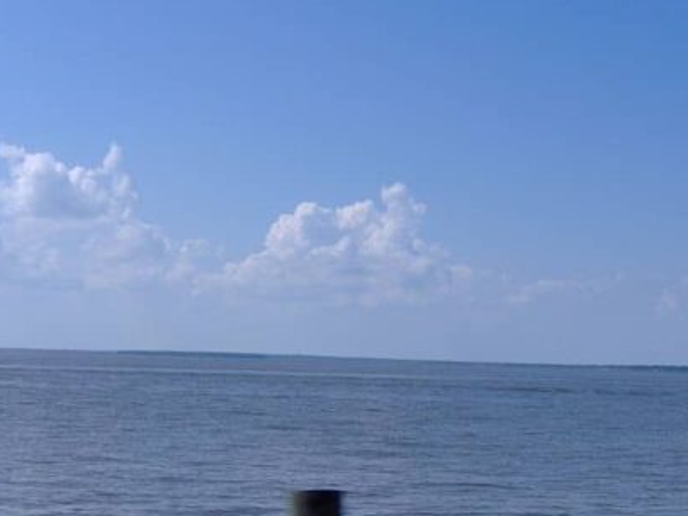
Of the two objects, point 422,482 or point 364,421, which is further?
point 364,421

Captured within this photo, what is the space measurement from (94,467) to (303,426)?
884 inches

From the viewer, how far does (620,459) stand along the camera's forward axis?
48995 millimetres

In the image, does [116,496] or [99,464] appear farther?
[99,464]

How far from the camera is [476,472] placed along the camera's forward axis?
141ft

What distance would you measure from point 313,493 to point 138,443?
46.1 metres

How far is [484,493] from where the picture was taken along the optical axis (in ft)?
121

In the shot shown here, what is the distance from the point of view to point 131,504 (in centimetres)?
3261

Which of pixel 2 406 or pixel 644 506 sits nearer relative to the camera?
pixel 644 506

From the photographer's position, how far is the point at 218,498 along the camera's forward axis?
33.7 m

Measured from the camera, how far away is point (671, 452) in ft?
174

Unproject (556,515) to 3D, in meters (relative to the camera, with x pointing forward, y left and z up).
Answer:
(32.29, -4.71, -5.72)

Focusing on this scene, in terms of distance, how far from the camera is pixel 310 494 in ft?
17.3

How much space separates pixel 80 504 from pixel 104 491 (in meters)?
3.20

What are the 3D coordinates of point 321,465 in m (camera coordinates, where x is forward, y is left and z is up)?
(43.53, 0.65, -6.19)

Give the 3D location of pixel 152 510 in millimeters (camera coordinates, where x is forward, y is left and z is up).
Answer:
(31336, 4084, -5375)

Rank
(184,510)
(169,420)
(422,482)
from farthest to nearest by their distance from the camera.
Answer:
(169,420)
(422,482)
(184,510)

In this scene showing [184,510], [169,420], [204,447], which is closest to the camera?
[184,510]

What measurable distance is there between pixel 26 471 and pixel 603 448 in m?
22.8

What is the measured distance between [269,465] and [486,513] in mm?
11777

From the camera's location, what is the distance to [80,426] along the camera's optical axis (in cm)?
6047

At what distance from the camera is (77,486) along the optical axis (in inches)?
1441

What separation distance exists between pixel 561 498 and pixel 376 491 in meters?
4.60
